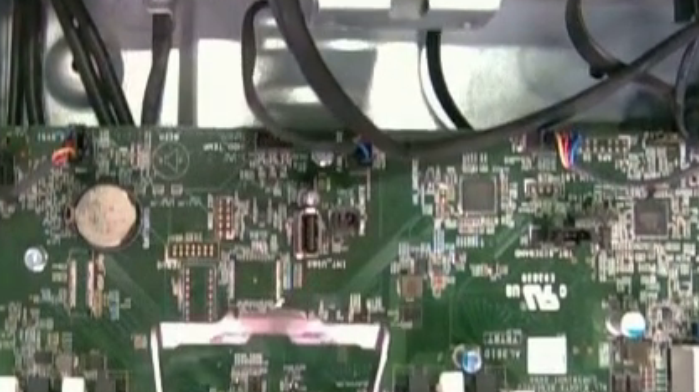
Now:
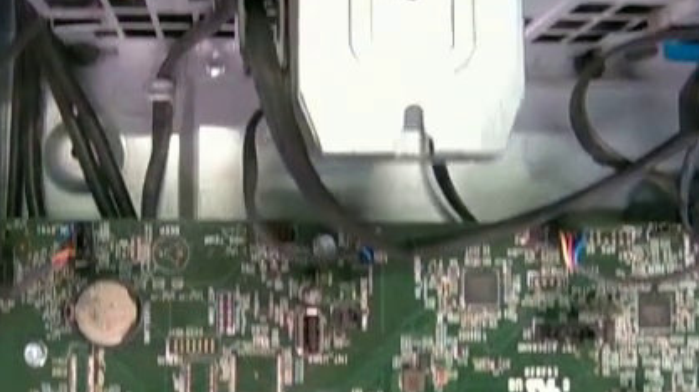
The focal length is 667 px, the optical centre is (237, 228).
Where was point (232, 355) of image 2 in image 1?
[231, 260]
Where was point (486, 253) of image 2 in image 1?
[484, 161]
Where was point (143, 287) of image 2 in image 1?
[142, 193]
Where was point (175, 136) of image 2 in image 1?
[174, 51]
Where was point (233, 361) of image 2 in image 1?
[232, 265]
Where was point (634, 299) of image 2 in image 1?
[630, 205]
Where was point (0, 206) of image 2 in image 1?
[1, 118]
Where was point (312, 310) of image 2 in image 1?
[311, 210]
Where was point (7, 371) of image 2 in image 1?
[7, 275]
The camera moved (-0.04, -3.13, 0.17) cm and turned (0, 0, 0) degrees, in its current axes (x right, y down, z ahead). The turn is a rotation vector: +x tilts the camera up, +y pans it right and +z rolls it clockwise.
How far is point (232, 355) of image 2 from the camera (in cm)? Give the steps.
Same point in image 1: (231, 260)
Lens distortion: small
Without the rotation = (231, 260) rotated by (0, 0, 0) degrees = (231, 260)
Disparity in y = 260 − 355 = -95 px
Pixels from centre = 260 − 228 = 32 px
Depth = (focal length × move down − pixels from centre × move ahead) / disparity = (667 × (-3.13) − 32 × 0.17) / (-95) = (-2087.71 − 5.44) / (-95) = -2093.15 / (-95) = 22.0 cm
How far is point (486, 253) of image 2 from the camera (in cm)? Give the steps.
Same point in image 1: (484, 161)
Lens distortion: small
Without the rotation = (484, 161) rotated by (0, 0, 0) degrees = (484, 161)
Disparity in y = 161 − 253 = -92 px
Pixels from centre = 161 − 228 = -67 px
Depth = (focal length × move down − pixels from centre × move ahead) / disparity = (667 × (-3.13) − (-67) × 0.17) / (-92) = (-2087.71 − (-11.39)) / (-92) = -2076.32 / (-92) = 22.6 cm
